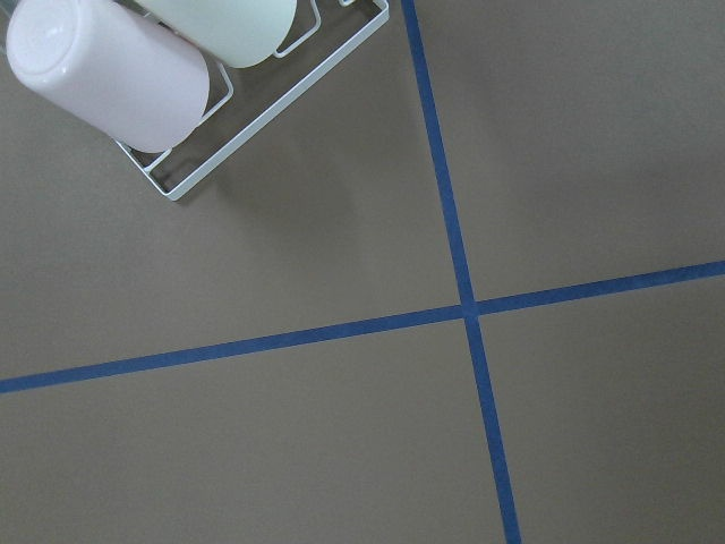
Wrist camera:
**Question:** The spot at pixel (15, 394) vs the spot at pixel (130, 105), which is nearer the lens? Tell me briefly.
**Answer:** It looks like the spot at pixel (130, 105) is nearer.

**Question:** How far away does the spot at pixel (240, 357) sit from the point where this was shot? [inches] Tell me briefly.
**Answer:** Its depth is about 15.0 in.

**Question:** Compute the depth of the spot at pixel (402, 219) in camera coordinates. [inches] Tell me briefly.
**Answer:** 15.3 in.

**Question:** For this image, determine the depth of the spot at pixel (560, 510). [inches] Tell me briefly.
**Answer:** Maybe 13.8 in.

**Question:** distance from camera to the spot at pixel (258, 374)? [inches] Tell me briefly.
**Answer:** Somewhere near 14.9 in.

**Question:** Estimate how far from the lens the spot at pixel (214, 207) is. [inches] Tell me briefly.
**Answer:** 15.8 in.

